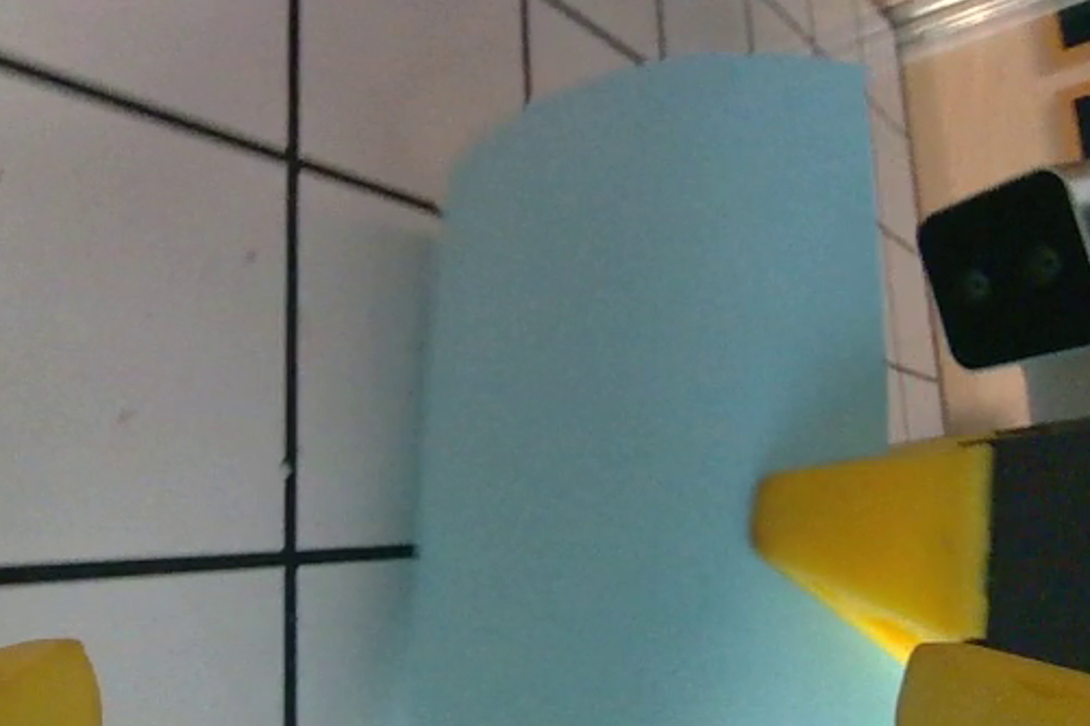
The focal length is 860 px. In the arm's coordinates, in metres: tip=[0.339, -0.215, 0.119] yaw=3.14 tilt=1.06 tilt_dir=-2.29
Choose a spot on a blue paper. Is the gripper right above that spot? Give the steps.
Blue paper: at (645, 711)
Spot straight below the gripper: (57, 645)
Error right in the picture ≈ 0.075 m
Error up in the picture ≈ -0.012 m
Picture right, in the arm's axes = (cos(yaw), sin(yaw)) = (cos(3.14), sin(3.14)) = (-1.000, 0.002)
Picture up, in the arm's axes = (-sin(yaw), cos(yaw)) = (-0.002, -1.000)
Move = error right × picture right + error up × picture up = 0.075 × (-1.000, 0.002) + (-0.012) × (-0.002, -1.000) = (-0.075, 0.012) m
Goal = tip + move = (0.339, -0.215) + (-0.075, 0.012) = (0.264, -0.203) m
Distance to move = √((-0.075)² + 0.012²) = 0.076 m
Lined up (within 0.02 m)? 0.076 ≥ 0.02, so no
